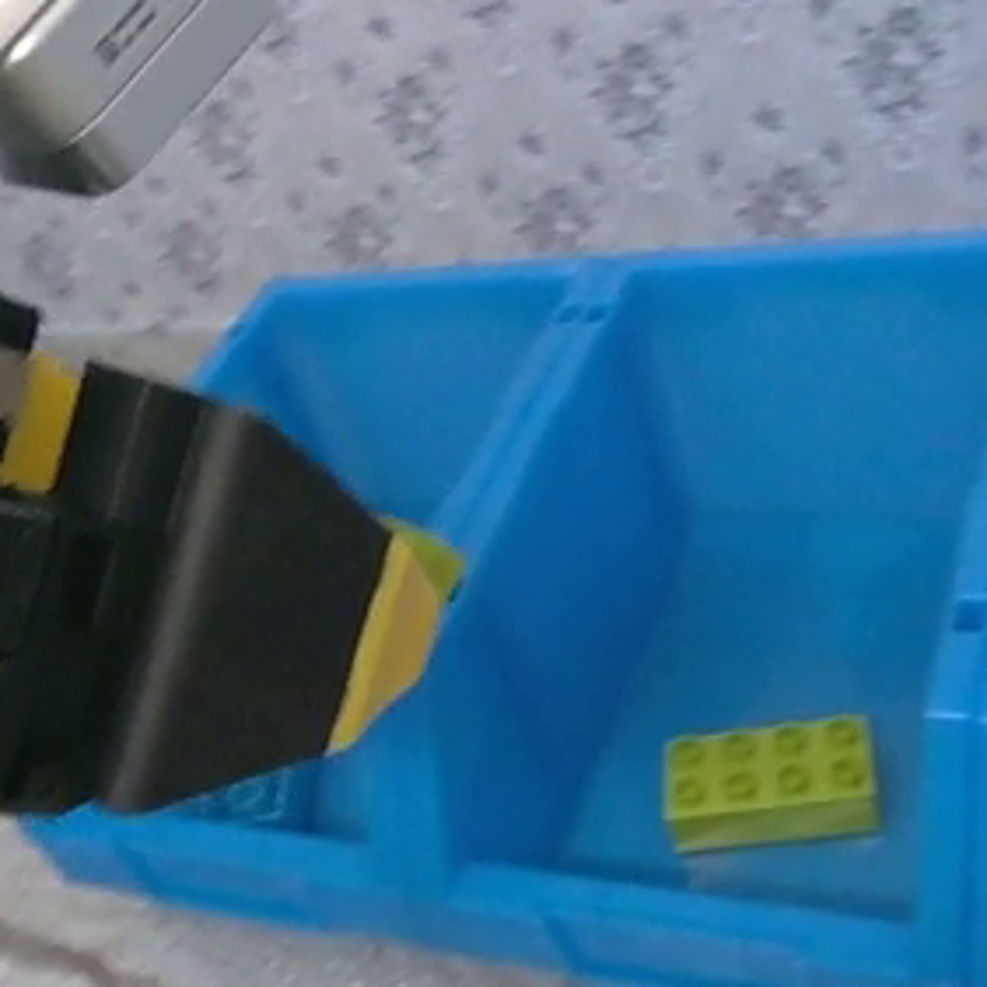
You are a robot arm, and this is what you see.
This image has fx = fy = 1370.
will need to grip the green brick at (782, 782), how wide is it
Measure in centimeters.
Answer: 4 cm
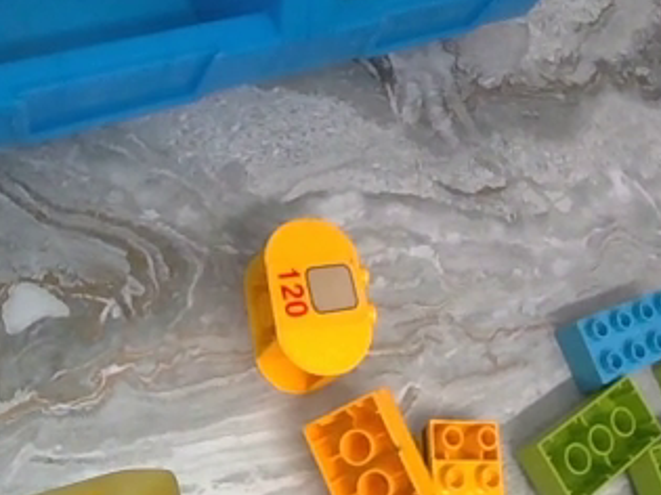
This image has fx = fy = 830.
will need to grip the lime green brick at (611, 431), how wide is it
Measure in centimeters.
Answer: 3 cm
